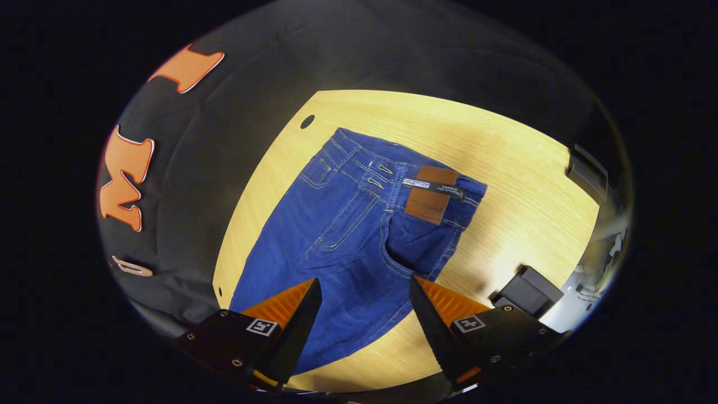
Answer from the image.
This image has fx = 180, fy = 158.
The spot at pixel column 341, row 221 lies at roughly 9.7 inches from the camera.
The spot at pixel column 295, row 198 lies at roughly 13.2 inches from the camera.
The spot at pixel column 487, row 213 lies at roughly 6.5 inches from the camera.
